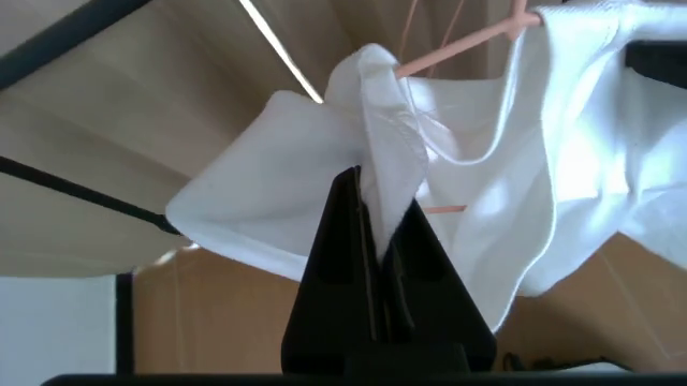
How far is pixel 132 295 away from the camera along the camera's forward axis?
1.66 metres

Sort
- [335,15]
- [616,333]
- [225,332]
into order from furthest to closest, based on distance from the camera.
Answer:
1. [225,332]
2. [616,333]
3. [335,15]

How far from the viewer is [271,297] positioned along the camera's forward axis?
139.3 centimetres

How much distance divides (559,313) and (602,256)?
0.23 m

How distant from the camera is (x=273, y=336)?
1.33 m

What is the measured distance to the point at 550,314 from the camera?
1064mm

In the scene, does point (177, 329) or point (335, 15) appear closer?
point (335, 15)

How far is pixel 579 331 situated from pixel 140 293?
1.79 metres

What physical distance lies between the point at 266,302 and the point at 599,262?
1167 mm

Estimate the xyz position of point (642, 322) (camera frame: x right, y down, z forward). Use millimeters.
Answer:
(859, 367, 980)

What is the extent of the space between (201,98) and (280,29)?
229 mm

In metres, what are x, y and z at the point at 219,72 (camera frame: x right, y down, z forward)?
(-0.240, -0.241, 0.689)

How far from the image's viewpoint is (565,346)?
1.02 m

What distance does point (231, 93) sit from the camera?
0.74m

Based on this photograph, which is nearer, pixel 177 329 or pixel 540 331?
pixel 540 331

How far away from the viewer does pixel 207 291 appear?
1.52 m

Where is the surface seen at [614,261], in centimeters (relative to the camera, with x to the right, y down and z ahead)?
(84.0, 20.8, 105.6)

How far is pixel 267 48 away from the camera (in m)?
0.68

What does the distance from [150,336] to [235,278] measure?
0.48m

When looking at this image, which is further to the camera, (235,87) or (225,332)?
(225,332)

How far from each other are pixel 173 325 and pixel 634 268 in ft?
5.66

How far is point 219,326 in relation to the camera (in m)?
1.43

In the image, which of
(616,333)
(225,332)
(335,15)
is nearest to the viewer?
(335,15)
